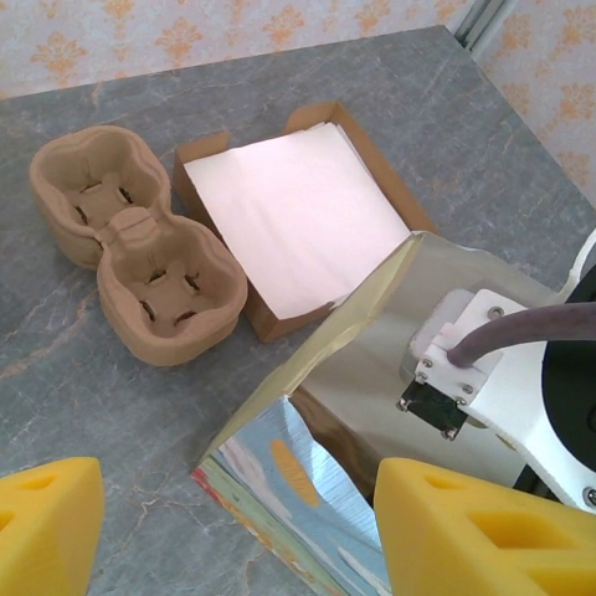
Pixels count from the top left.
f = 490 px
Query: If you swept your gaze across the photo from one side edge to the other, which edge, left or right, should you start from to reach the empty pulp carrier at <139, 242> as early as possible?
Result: left
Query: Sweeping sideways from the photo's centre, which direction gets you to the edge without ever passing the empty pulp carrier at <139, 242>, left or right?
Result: right
